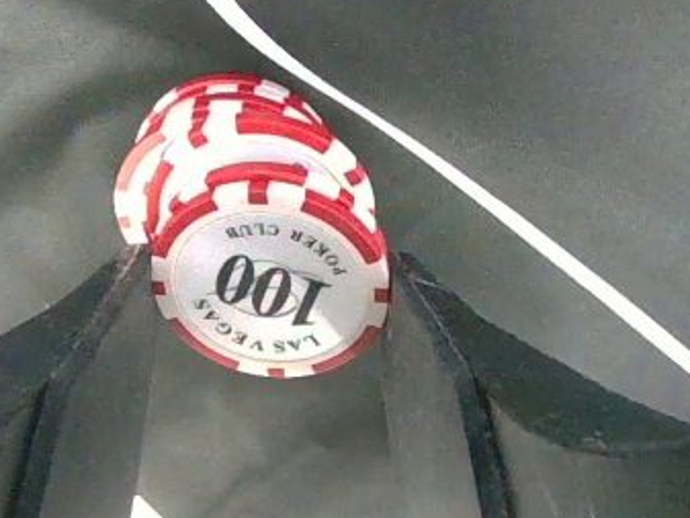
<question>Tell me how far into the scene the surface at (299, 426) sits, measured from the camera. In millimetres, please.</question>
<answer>Approx. 208 mm.</answer>
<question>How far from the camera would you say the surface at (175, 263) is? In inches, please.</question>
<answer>Approx. 5 in.</answer>
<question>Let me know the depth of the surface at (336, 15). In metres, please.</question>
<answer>Approx. 0.14 m.</answer>
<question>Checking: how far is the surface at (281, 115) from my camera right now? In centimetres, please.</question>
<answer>Approx. 14 cm.</answer>
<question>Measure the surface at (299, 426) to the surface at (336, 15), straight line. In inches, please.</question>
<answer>Approx. 4 in.</answer>
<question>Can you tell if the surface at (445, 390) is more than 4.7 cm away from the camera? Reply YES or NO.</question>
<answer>YES.</answer>
